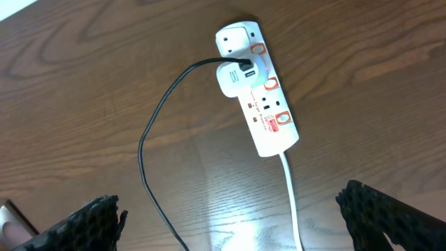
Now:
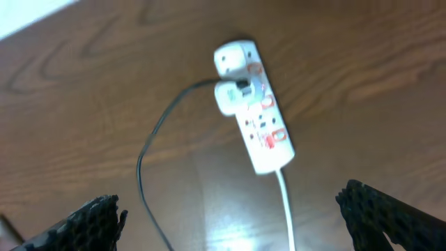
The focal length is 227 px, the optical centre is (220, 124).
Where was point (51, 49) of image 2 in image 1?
[49, 32]
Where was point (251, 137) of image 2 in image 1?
[255, 120]
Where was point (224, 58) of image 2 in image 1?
[226, 39]
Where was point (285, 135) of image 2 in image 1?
[289, 118]
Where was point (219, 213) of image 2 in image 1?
[222, 196]
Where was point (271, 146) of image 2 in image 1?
[275, 130]
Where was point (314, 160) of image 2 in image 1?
[319, 143]
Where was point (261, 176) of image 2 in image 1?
[265, 159]
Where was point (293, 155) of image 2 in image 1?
[298, 138]
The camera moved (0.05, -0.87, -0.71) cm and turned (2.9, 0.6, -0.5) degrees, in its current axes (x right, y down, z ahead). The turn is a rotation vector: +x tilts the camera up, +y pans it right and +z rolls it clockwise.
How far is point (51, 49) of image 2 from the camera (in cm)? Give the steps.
Same point in image 1: (49, 32)
Lens distortion: small
With the camera's turn undone = (49, 32) rotated by (-2.9, -0.6, 0.5) degrees = (49, 43)
Parallax in y = 43 - 49 = -6 px, too small to triangulate
Depth by eye ≈ 45.1 cm
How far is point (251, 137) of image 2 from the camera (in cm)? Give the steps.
Same point in image 1: (255, 120)
Lens distortion: small
With the camera's turn undone = (255, 120) rotated by (-2.9, -0.6, 0.5) degrees = (253, 132)
Parallax in y = 132 - 137 = -5 px, too small to triangulate
Depth by eye ≈ 35.5 cm
